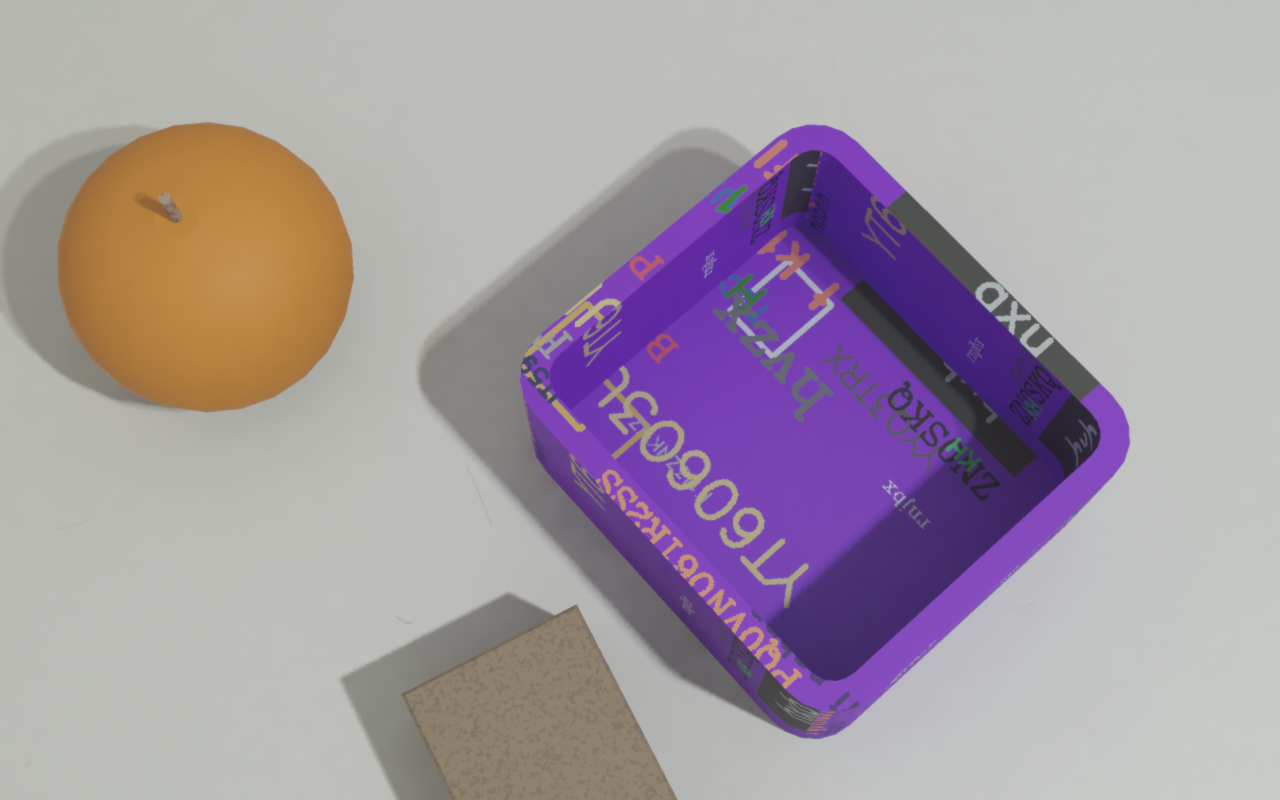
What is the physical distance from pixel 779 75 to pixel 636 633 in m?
0.142

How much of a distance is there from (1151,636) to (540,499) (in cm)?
14.1

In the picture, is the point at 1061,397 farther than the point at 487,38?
No

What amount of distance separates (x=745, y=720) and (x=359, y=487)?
0.102 metres

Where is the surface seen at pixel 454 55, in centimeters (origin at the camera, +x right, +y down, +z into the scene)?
(-4.6, -8.5, 46.3)

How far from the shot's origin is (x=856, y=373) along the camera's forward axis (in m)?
0.436

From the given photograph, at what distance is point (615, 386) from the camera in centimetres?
43.5

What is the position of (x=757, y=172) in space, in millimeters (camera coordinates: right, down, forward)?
(25, -49, 404)

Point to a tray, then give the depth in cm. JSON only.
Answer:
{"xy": [817, 427], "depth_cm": 43.3}

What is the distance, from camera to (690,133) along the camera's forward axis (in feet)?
1.500

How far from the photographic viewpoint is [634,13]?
46.6 centimetres

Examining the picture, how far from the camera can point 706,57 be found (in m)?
0.463

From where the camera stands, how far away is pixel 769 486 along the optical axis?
1.406 feet

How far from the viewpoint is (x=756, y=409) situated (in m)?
0.434

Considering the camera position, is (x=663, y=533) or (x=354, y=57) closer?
(x=663, y=533)

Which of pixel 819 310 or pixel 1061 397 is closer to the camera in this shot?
pixel 1061 397

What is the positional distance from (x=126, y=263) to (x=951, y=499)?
0.615 ft

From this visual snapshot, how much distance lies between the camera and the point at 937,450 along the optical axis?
431 millimetres
